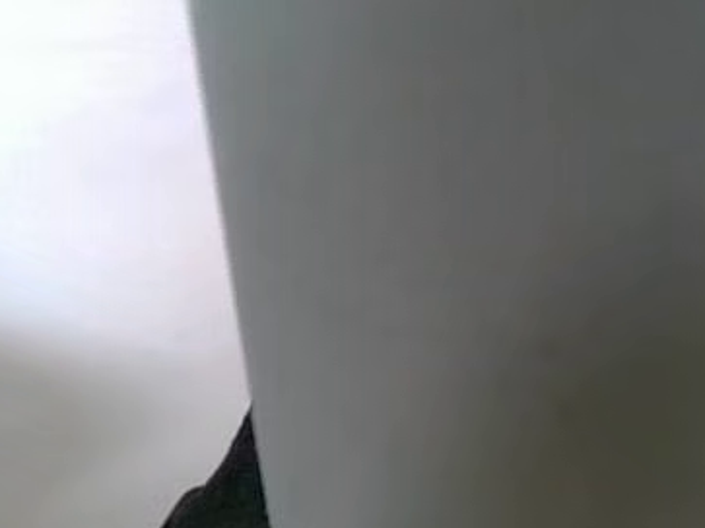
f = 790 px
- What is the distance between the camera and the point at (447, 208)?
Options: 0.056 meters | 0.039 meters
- 0.039 meters
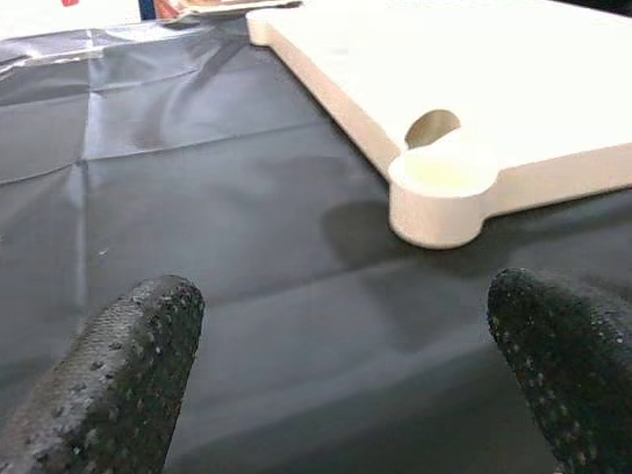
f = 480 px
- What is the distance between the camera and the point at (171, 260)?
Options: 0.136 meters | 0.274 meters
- 0.274 meters
